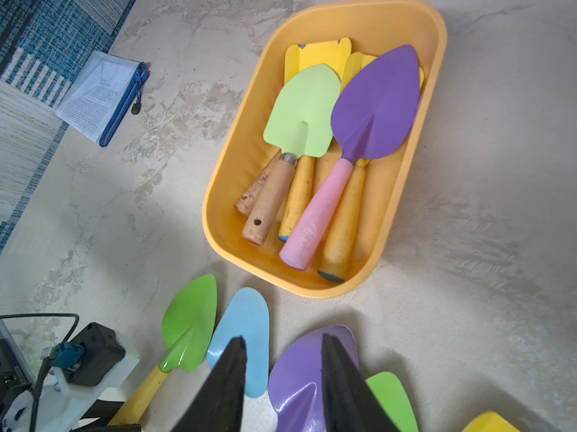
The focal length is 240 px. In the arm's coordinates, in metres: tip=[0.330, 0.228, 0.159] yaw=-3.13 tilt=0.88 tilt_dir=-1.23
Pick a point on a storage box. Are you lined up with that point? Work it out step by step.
Storage box: at (240, 161)
Where the gripper would land if lowered straight down: (339, 329)
Error right in the image ≈ -0.082 m
Error up in the image ≈ 0.150 m
Image right, in the arm's axes = (cos(yaw), sin(yaw)) = (cos(-3.13), sin(-3.13)) = (-1.000, -0.012)
Image up, in the arm's axes = (-sin(yaw), cos(yaw)) = (0.012, -1.000)
Move = error right × image right + error up × image up = -0.082 × (-1.000, -0.012) + 0.150 × (0.012, -1.000) = (0.084, -0.149) m
New position = tip + move = (0.330, 0.228) + (0.084, -0.149) = (0.414, 0.079) m
Length of the move = √(0.084² + (-0.149)²) = 0.171 m
Lined up (within 0.02 m)? 0.171 ≥ 0.02, so no
